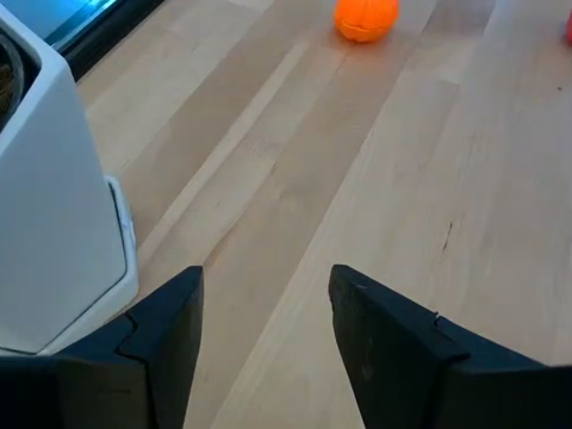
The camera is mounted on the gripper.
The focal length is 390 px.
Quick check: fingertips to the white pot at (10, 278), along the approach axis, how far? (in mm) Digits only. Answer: 22
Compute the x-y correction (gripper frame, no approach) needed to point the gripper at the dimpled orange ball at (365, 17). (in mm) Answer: right: 102, then up: 104
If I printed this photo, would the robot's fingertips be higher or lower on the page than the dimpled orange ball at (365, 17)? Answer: Lower.
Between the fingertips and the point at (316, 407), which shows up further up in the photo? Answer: The fingertips.
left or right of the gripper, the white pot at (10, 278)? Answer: left
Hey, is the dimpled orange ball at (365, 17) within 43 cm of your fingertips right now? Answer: Yes.
